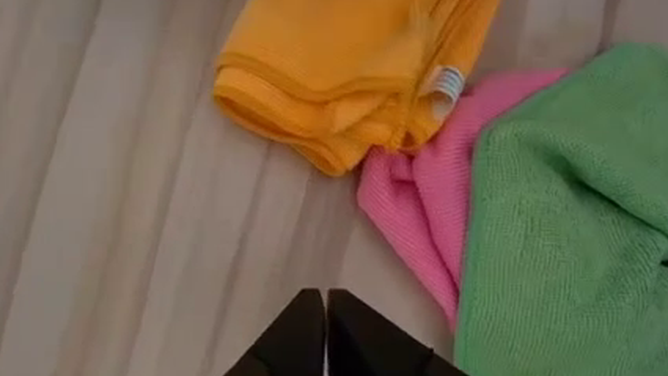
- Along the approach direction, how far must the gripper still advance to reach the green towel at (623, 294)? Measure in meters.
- about 0.101 meters
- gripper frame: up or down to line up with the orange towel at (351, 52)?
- up
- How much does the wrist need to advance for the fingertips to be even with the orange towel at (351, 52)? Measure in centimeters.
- about 13.5 centimeters
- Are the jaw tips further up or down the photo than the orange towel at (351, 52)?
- down
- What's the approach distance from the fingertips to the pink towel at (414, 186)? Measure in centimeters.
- about 13.0 centimeters
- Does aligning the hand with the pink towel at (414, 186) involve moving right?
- yes
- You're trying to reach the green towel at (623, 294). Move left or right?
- right
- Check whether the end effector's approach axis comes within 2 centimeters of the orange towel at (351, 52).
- no
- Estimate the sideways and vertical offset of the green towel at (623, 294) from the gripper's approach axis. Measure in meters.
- 0.136 meters to the right, 0.046 meters down
